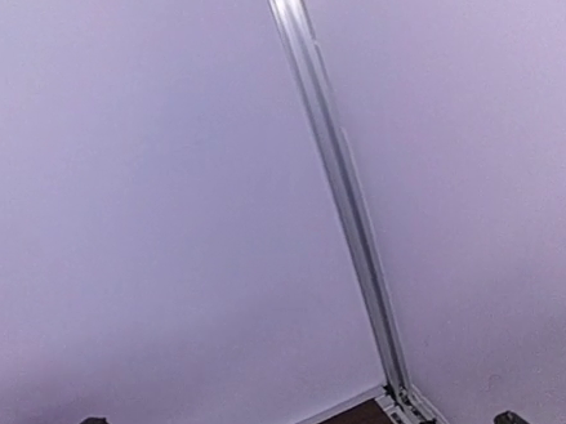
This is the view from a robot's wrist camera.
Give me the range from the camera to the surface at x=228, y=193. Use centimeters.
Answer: 53.9cm
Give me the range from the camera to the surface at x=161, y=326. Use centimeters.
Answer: 54.9cm
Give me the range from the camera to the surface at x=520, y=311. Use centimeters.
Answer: 31.0cm
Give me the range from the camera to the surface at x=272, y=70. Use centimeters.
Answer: 52.3cm
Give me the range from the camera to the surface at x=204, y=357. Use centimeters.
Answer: 57.0cm
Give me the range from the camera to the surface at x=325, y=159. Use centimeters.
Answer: 55.4cm
